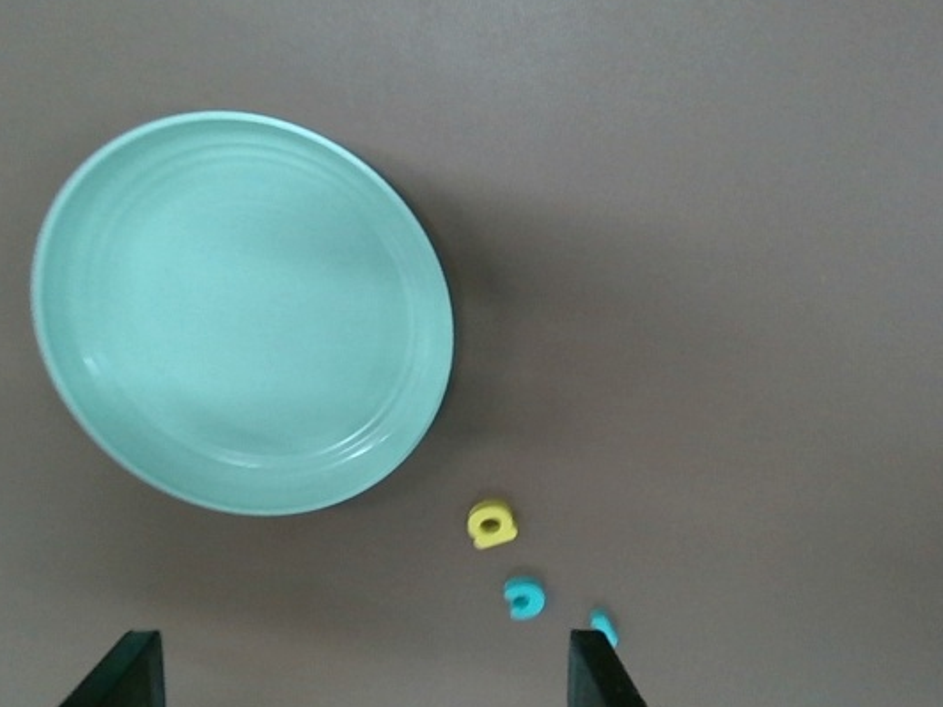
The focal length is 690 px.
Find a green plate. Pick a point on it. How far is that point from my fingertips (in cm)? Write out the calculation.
Where the fingertips would meet: pixel (368, 644), depth ~ 16.4 cm
Green plate: pixel (241, 314), depth ~ 34.2 cm
Ahead = object depth - fingertip depth = 34.2 - 16.4 = 17.8 cm
Right of the fingertips ~ -7.4 cm
Down from the fingertips ~ -9.7 cm
Distance = sqrt(ahead**2 + right**2 + down**2) = sqrt(17.8**2 + (-7.4)**2 + (-9.7)**2) = 21.6 cm
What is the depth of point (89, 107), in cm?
31.1
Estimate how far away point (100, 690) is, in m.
0.122
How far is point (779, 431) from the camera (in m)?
0.356
